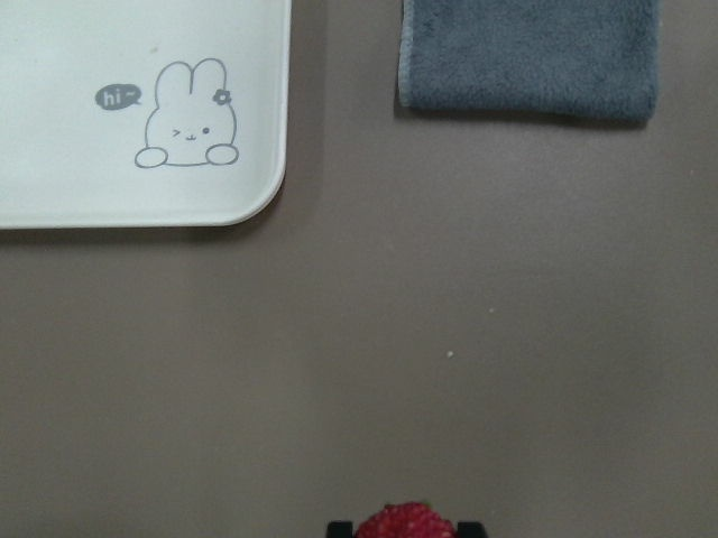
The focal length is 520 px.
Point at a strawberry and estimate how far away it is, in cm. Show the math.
Pixel: (410, 520)
Endpoints: (367, 520), (447, 520)
Size in pixels = 447 − 367 = 80 px
Actual size ≈ 2.3 cm
Depth = focal length × actual size / size in pixels = 520 × 2.3 / 80 = 14.9 cm
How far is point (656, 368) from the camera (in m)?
0.233
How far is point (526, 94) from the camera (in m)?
0.248
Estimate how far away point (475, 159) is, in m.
0.261
